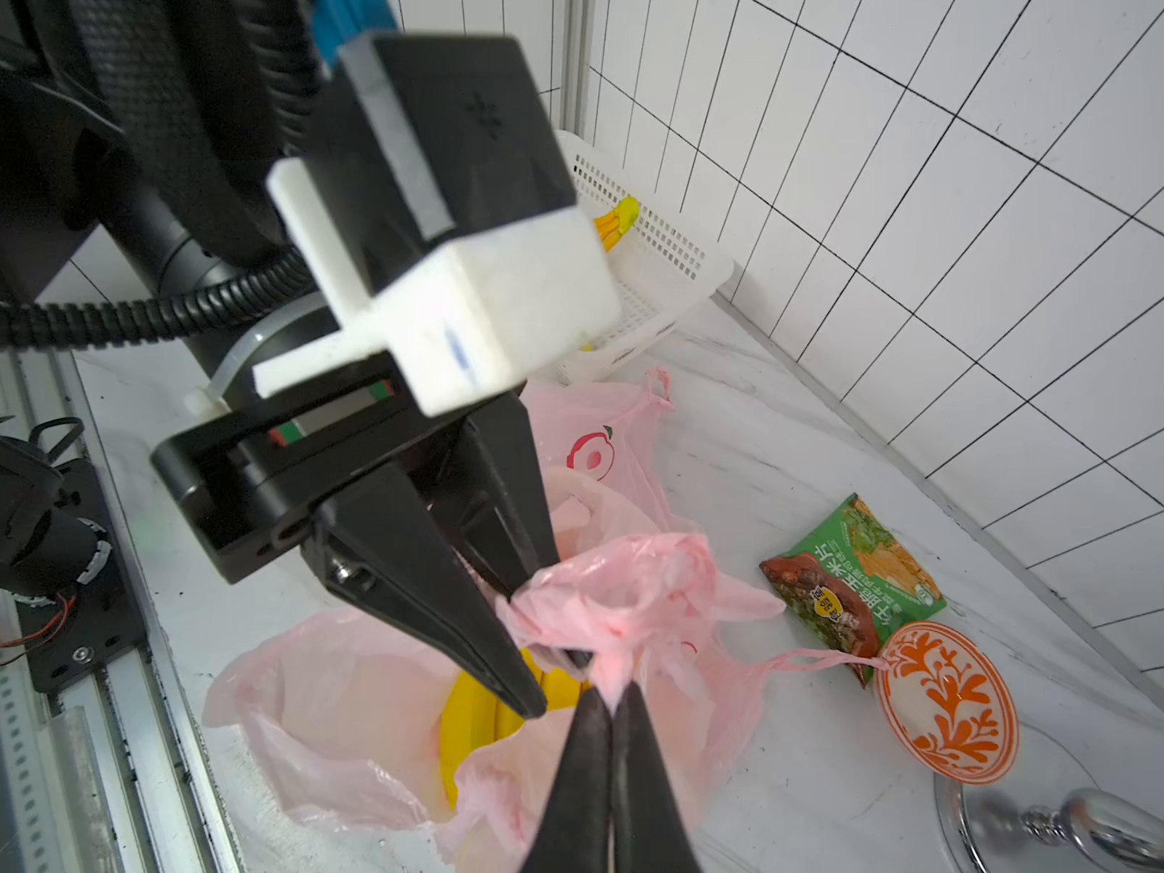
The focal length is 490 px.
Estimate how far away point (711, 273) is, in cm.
59.1
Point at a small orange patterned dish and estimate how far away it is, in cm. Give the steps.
Pixel: (944, 695)
Endpoints: (903, 744), (992, 665)
Size in the image = sqrt((992 - 903)^2 + (744 - 665)^2) = 119 px
True size ≈ 10.4 cm
Distance = focal length * true size / size in the image = 490 * 10.4 / 119 = 42.8 cm
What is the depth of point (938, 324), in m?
0.530
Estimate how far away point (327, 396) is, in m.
0.126
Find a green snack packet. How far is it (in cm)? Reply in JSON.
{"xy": [852, 583], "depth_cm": 48.0}
